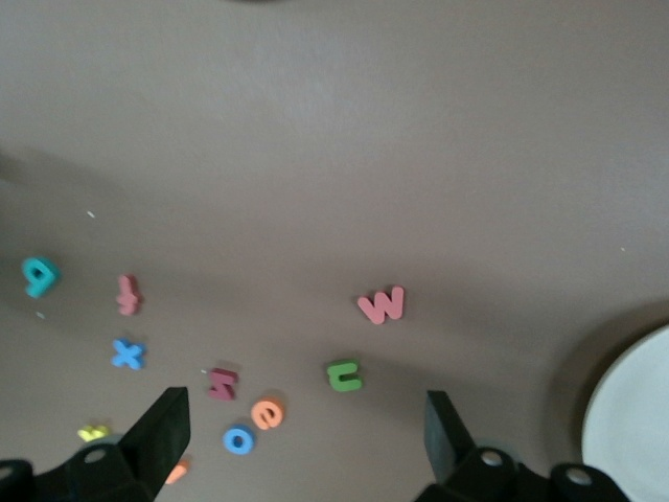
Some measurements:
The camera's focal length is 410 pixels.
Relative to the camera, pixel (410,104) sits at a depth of 294 millimetres.
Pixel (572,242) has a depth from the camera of 295 millimetres.
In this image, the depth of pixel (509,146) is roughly 290 millimetres.
